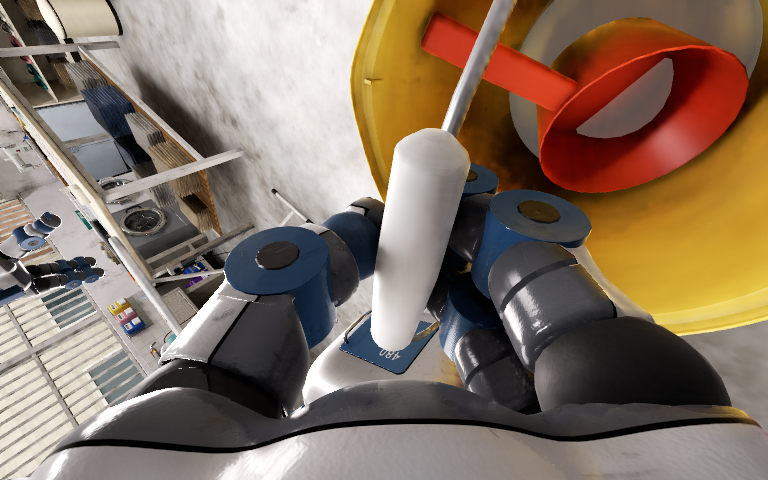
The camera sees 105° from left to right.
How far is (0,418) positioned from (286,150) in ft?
30.436

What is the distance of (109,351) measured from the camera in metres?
7.102

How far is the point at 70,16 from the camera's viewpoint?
202.1 cm

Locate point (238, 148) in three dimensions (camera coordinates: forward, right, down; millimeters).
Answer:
(1983, -968, -609)

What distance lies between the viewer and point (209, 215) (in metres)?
2.263

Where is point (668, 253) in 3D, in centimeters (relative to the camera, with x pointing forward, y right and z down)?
(21.7, 20.8, 1.0)

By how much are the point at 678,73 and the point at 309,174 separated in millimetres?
1528

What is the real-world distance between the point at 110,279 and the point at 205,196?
8.790 ft

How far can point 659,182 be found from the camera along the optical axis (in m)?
0.292

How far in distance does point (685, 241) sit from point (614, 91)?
19.2cm

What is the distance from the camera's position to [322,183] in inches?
62.87

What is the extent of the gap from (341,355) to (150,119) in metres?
2.355

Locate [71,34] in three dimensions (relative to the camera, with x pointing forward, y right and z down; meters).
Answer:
(2.086, -2.188, -1.439)

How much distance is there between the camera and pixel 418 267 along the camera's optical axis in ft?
0.269

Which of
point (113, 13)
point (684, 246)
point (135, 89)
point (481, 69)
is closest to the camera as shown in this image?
point (481, 69)

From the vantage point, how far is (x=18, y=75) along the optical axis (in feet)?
11.193

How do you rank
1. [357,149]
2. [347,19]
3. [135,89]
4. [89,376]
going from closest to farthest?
[347,19] < [357,149] < [135,89] < [89,376]

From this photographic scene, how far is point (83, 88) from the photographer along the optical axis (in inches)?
87.04

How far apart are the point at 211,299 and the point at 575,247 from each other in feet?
0.269

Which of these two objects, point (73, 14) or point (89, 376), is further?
point (89, 376)

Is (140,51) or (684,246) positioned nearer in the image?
(684,246)

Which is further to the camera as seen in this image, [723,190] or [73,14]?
[73,14]

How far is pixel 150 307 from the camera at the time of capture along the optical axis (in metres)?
3.495
